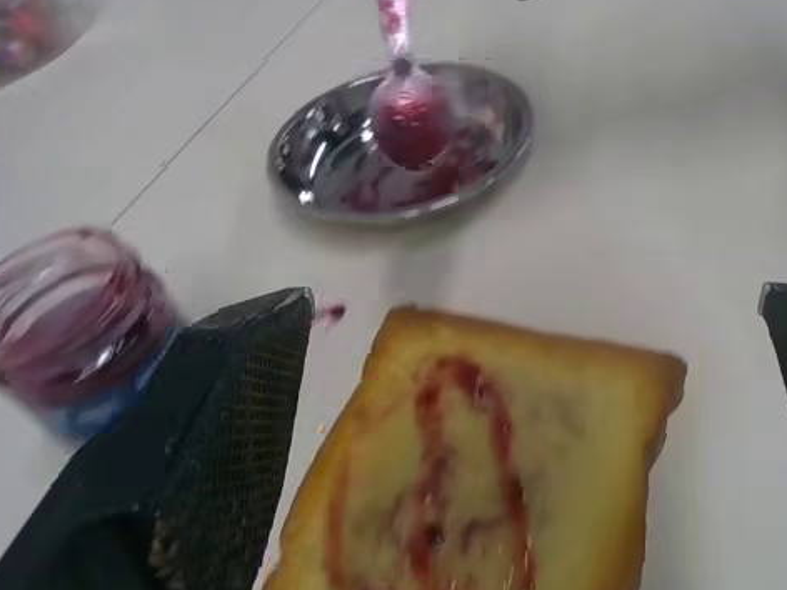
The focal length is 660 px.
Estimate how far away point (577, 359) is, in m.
0.230
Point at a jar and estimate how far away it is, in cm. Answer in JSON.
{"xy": [69, 322], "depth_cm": 20.2}
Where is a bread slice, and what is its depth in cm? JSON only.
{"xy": [469, 509], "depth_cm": 19.7}
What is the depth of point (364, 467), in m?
0.212
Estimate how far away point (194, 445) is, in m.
0.062
